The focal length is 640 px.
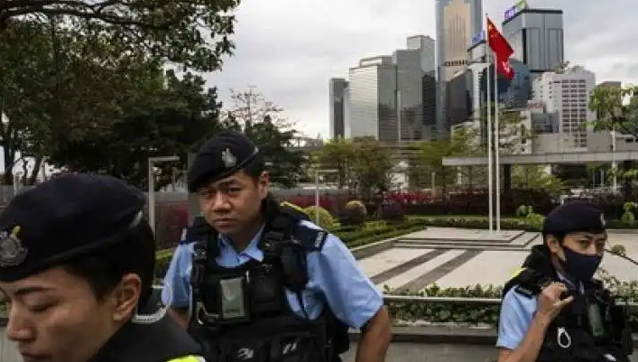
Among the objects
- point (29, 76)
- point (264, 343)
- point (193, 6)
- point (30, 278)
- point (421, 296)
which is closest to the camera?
point (30, 278)

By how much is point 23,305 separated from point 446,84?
47236 millimetres

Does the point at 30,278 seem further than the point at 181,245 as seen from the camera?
No

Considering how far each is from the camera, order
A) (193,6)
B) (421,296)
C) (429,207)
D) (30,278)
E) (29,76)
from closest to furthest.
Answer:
(30,278) → (421,296) → (193,6) → (29,76) → (429,207)

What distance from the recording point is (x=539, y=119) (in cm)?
3814

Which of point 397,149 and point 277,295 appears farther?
point 397,149

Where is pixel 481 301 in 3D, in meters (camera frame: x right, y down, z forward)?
(0.84, 0.62, 3.34)

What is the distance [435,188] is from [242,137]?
42148 mm

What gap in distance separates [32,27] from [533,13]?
37.0 meters

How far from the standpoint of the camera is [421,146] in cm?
4277

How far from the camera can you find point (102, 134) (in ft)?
77.4

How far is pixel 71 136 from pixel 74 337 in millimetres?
23208

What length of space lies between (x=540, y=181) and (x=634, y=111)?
3706 cm

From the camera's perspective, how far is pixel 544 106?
3801 cm

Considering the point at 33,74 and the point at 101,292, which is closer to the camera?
the point at 101,292

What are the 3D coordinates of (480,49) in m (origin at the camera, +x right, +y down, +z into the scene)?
(5.92, -4.83, 23.57)

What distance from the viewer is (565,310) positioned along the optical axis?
194 cm

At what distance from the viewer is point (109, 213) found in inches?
37.0

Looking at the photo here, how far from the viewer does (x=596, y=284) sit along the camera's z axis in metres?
2.10

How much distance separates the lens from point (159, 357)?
3.12 feet

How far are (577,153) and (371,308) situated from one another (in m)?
26.0

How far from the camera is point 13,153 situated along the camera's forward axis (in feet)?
95.3

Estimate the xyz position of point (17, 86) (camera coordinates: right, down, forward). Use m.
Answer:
(-5.34, -1.68, 11.36)
